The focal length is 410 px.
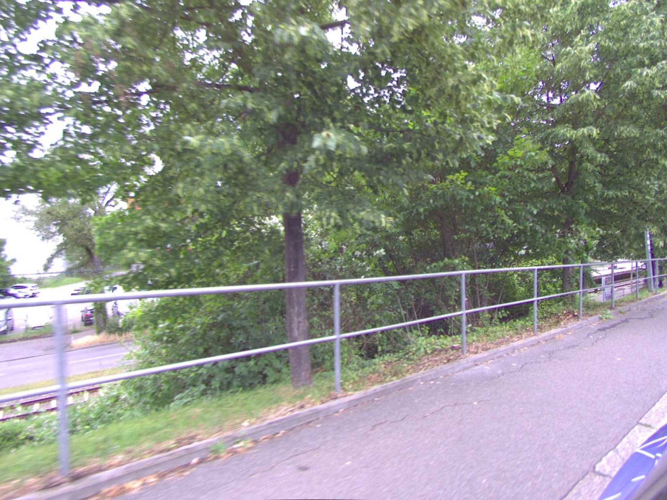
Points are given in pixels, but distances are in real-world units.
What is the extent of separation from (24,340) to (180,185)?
3430cm

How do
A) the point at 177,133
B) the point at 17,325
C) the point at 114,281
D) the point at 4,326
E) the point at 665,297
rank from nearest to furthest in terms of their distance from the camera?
the point at 177,133, the point at 114,281, the point at 665,297, the point at 4,326, the point at 17,325

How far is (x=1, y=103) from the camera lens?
128 inches

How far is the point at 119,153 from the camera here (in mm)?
3458

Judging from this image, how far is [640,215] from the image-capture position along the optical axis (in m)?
10.1

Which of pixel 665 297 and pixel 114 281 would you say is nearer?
pixel 114 281

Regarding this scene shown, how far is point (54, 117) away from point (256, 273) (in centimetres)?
319

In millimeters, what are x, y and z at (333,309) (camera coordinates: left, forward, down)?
(15, 7934, 1093)

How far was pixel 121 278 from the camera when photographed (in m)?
4.66

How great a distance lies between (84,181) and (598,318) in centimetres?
831

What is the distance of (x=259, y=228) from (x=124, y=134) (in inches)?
61.5

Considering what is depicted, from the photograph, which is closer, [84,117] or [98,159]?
[84,117]

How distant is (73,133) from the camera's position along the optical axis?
380 centimetres

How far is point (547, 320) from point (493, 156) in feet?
9.81

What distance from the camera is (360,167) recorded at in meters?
3.89

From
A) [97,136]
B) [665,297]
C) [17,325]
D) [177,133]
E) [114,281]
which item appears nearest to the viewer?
[177,133]

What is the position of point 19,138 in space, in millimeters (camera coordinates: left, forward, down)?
(2974, 3791, -1014)

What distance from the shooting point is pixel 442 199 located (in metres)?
8.29

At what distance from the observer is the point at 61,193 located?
12.7 feet

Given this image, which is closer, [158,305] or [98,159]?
[98,159]

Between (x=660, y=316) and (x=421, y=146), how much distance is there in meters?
7.15

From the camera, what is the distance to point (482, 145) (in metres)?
4.03

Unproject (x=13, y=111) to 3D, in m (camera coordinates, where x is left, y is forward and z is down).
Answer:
(2.81, 3.51, -1.17)
